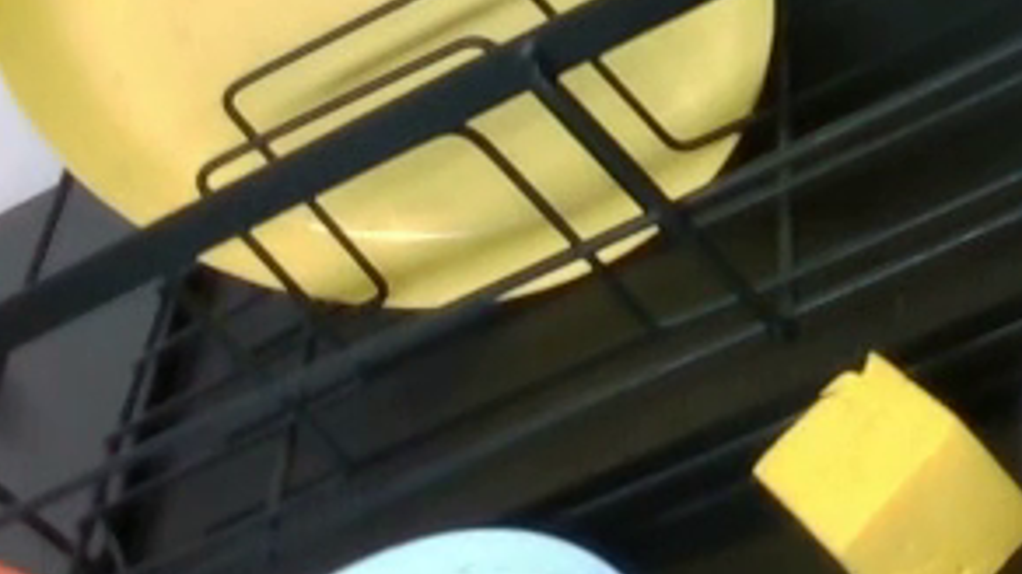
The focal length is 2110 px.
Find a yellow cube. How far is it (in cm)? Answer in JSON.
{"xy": [873, 470], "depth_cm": 41.9}
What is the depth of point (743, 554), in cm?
46.8
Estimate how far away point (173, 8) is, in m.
0.530
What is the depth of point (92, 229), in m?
0.722
